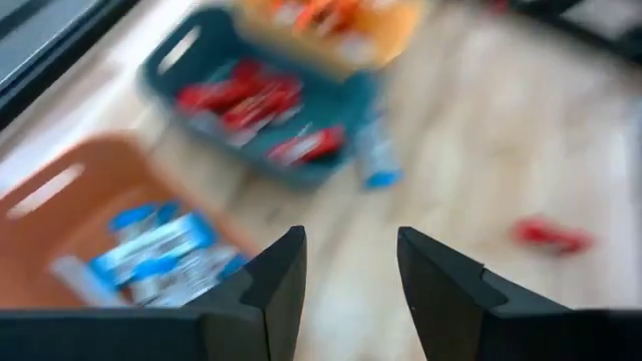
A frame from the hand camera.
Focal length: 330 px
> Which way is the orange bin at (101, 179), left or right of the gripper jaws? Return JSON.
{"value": "left"}
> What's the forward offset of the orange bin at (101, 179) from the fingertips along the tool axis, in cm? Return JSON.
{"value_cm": 17}
